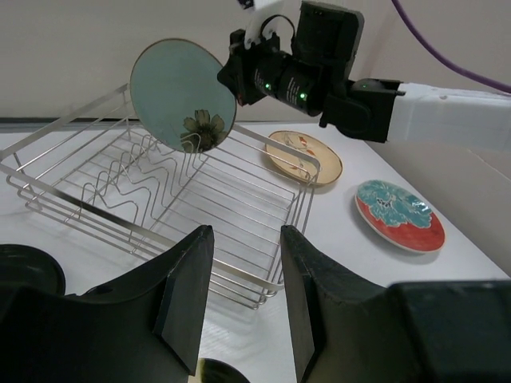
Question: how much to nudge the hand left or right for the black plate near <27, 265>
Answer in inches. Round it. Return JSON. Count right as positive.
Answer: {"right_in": -11}

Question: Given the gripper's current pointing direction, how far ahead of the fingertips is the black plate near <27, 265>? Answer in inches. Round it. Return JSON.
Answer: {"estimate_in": 4}

